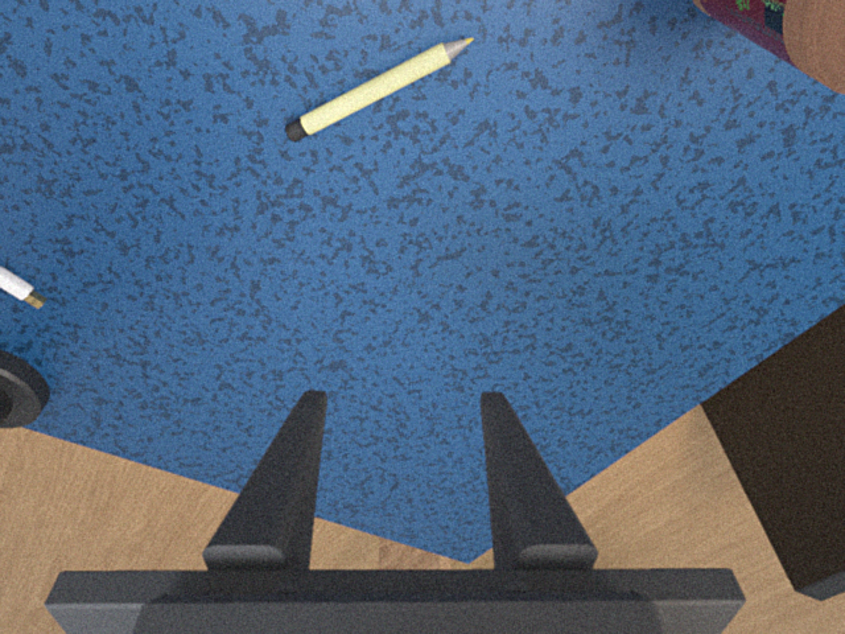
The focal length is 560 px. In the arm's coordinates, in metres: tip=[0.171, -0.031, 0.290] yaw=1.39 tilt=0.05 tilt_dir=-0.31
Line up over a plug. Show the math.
Plug: at (20, 288)
Spot straight below the gripper: (410, 73)
Offset right in the image ≈ -0.291 m
Offset up in the image ≈ -0.162 m
Image right, in the arm's axes = (cos(yaw), sin(yaw)) = (cos(1.39), sin(1.39)) = (0.180, 0.984)
Image up, in the arm's axes = (-sin(yaw), cos(yaw)) = (-0.984, 0.180)
Move = offset right × image right + offset up × image up = -0.291 × (0.180, 0.984) + (-0.162) × (-0.984, 0.180) = (0.107, -0.316) m
New position = tip + move = (0.171, -0.031) + (0.107, -0.316) = (0.278, -0.347) m
Distance to move = √(0.107² + (-0.316)²) = 0.334 m
Lined up before the move (within 0.02 m)? 0.334 ≥ 0.02, so no
